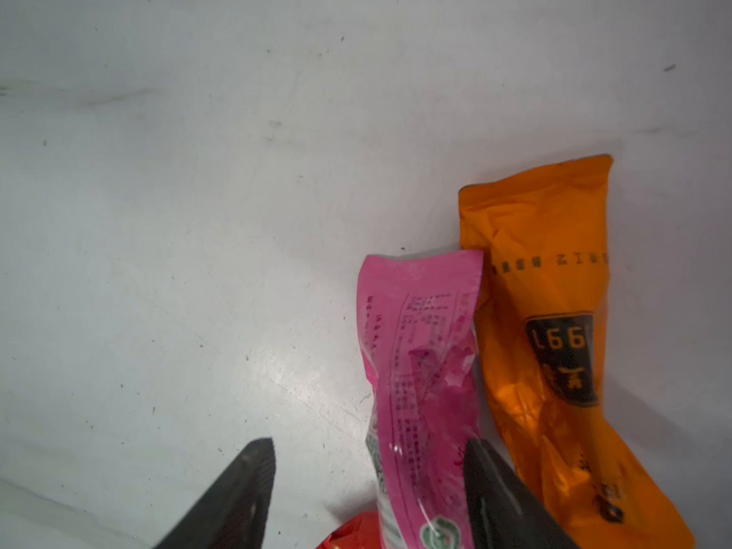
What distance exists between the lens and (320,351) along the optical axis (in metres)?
0.158

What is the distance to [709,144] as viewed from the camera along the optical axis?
117 mm

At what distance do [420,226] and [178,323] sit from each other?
0.454ft

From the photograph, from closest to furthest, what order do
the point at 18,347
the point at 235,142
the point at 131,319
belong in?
the point at 235,142 → the point at 131,319 → the point at 18,347

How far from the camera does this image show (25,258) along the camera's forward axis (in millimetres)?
196

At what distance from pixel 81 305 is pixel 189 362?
0.077 m

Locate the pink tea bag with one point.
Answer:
(418, 361)

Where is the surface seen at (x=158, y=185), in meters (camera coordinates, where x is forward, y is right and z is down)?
(0.172, -0.111, -0.045)

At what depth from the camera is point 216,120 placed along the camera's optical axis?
162mm

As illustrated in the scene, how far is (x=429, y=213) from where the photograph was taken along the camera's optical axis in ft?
0.465

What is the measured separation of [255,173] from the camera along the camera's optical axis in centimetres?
15.9

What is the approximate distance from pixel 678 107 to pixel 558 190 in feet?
0.199

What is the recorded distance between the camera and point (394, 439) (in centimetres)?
9.6

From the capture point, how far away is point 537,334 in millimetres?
105

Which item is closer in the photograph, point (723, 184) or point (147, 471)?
point (723, 184)

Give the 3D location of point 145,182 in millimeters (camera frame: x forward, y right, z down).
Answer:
(174, -119, -46)

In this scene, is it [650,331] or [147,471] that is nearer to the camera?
[650,331]

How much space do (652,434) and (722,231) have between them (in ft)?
0.260
